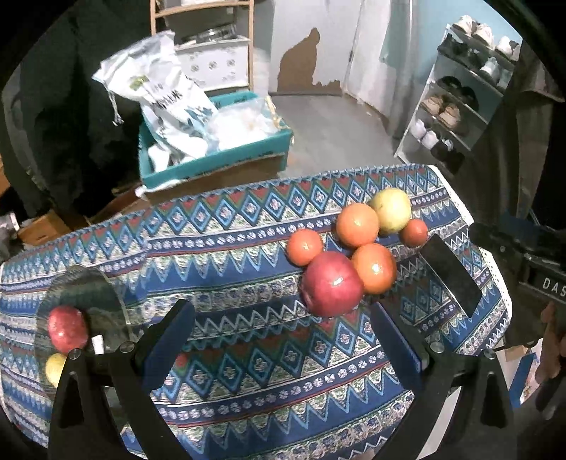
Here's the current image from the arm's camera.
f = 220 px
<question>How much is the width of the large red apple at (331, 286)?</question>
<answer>I'd put it at 65 mm.</answer>
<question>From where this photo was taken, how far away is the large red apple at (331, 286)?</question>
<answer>Depth: 211 mm.</answer>
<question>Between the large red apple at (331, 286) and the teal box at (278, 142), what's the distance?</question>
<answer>approx 376 mm</answer>
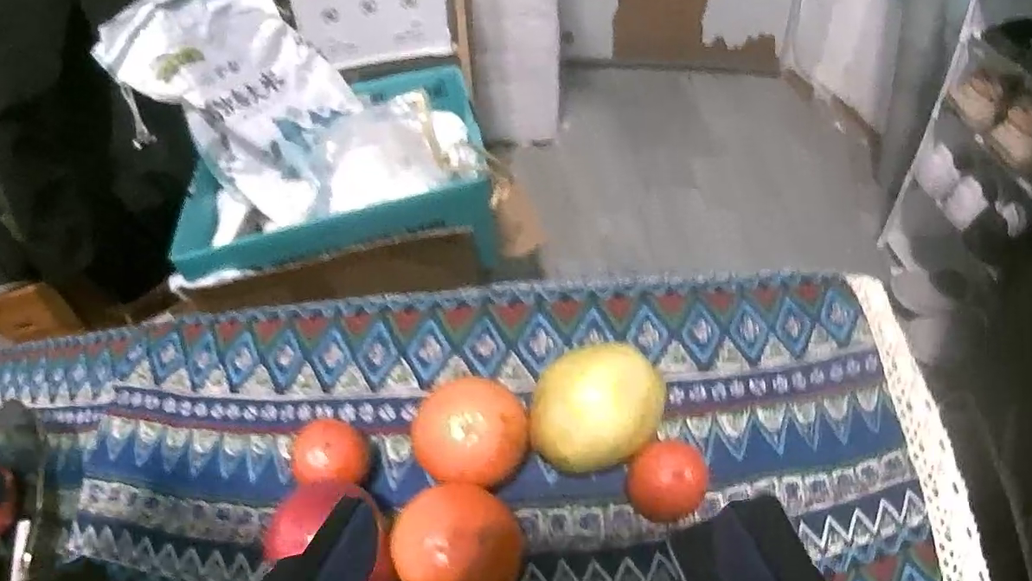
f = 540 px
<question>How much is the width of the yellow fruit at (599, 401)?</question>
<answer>I'd put it at 72 mm.</answer>
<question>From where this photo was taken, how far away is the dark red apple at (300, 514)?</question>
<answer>Depth: 232 mm.</answer>
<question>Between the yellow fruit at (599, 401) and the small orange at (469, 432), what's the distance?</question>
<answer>approx 70 mm</answer>
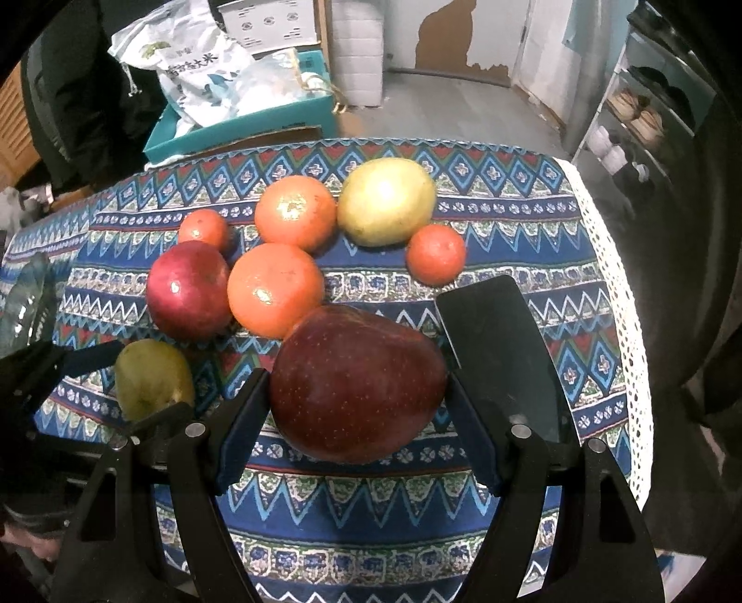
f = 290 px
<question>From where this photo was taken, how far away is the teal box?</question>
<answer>Depth: 386 mm.</answer>
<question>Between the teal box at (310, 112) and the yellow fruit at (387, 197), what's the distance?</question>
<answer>approx 319 mm</answer>
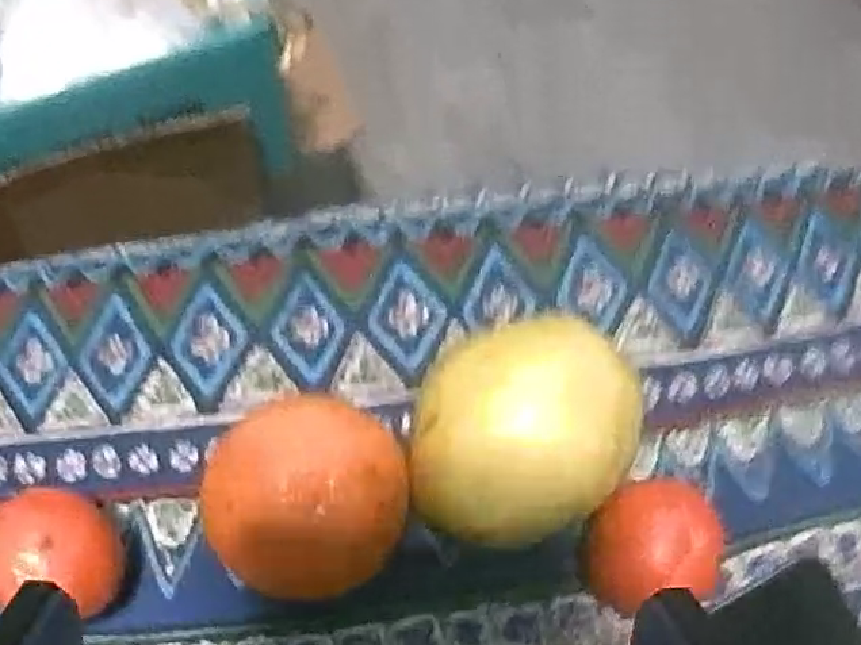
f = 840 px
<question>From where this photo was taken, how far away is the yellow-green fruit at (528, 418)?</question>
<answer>Depth: 239 mm.</answer>
